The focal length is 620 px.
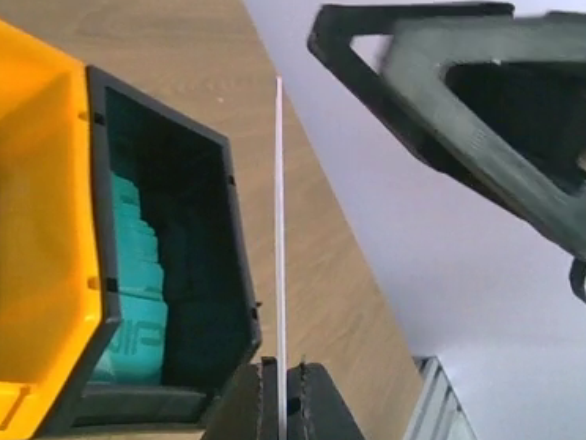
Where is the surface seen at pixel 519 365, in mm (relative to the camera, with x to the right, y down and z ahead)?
(277, 177, 774)

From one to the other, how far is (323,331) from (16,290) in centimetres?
36.0

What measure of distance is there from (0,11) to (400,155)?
1.607ft

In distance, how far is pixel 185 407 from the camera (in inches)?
13.78

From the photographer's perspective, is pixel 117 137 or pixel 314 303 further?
pixel 314 303

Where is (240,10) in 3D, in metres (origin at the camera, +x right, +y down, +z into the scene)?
(-0.062, -0.246, 0.709)

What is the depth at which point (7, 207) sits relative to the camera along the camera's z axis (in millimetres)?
307

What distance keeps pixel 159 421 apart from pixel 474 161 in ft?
0.809

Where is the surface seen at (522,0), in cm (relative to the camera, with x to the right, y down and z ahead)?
(24.9, -23.8, 66.0)

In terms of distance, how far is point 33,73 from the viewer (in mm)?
305

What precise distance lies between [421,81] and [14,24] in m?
0.336

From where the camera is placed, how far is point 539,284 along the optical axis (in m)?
0.736

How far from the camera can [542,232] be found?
16.8 centimetres

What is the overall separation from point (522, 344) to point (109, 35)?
1.938 ft

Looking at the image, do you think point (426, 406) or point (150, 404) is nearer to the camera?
point (150, 404)

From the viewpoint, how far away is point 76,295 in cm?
26.6

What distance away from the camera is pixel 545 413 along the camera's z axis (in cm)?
77.8

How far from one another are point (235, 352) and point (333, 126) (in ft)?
1.509

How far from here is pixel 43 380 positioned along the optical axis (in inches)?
10.43

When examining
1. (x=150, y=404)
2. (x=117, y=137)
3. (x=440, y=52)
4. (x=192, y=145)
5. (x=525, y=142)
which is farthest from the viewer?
(x=192, y=145)

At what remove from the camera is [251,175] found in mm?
591

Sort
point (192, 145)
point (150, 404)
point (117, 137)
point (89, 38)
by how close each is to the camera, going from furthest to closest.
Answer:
point (89, 38)
point (192, 145)
point (117, 137)
point (150, 404)

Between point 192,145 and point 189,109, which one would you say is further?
point 189,109
